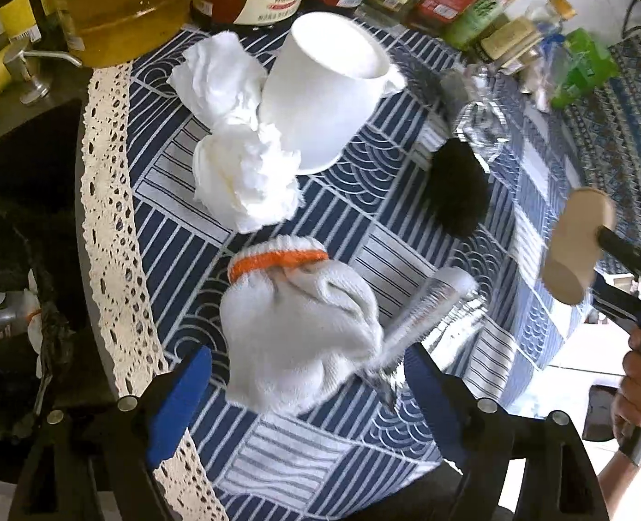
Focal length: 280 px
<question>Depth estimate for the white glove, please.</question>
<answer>Around 5.1 inches.</answer>
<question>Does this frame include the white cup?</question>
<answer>Yes</answer>
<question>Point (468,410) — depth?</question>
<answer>2.6 inches or so.</answer>
